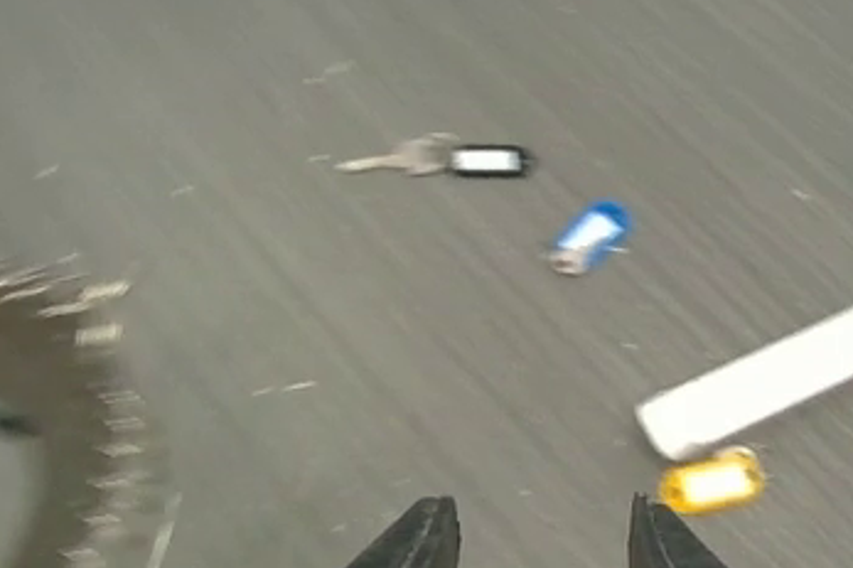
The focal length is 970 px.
Input: Ranked by vertical place in the image, with rank 1 nearest the top edge, which of the blue key near [588, 234] or the yellow key near [711, 480] has the lower-numbered rank?
Output: the blue key
Input: Trimming the image from the bottom edge upward, which of the blue key near [588, 234] or the yellow key near [711, 480] stays visible longer?
Output: the blue key
Input: When the blue key near [588, 234] is dragged toward the photo's centre, which side of it trails, left or right?
Output: right
